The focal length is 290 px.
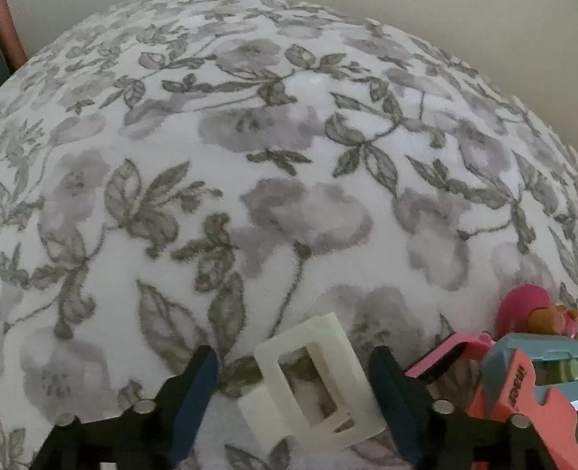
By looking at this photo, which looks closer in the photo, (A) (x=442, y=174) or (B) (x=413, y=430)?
(B) (x=413, y=430)

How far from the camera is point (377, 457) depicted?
9.8 centimetres

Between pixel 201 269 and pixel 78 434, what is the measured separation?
0.095 meters

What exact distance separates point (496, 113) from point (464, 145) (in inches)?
4.36

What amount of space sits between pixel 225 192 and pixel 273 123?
57 millimetres

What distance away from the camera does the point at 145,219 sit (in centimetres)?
14.4

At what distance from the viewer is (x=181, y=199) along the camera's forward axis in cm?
15.0

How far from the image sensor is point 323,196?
156 mm

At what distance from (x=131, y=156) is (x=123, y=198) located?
0.108 ft

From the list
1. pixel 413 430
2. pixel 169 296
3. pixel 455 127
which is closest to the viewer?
pixel 413 430

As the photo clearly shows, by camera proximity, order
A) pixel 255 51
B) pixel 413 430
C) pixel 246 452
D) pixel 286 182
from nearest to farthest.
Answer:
1. pixel 413 430
2. pixel 246 452
3. pixel 286 182
4. pixel 255 51

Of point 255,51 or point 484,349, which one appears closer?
point 484,349

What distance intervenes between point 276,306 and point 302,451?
0.228 ft

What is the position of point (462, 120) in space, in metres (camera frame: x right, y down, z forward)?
(0.148, -0.106, 0.202)

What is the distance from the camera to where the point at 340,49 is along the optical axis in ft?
0.781

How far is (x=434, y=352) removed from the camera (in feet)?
0.360

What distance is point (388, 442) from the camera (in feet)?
0.334

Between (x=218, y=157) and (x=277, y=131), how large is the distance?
4.0cm

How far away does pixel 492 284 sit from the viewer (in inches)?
5.54

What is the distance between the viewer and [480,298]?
0.136m

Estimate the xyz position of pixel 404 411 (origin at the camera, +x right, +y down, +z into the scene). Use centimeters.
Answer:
(3.5, 5.2, 6.9)

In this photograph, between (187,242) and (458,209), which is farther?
(458,209)

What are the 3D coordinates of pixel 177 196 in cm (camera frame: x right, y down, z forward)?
(-6.2, -2.3, 15.1)
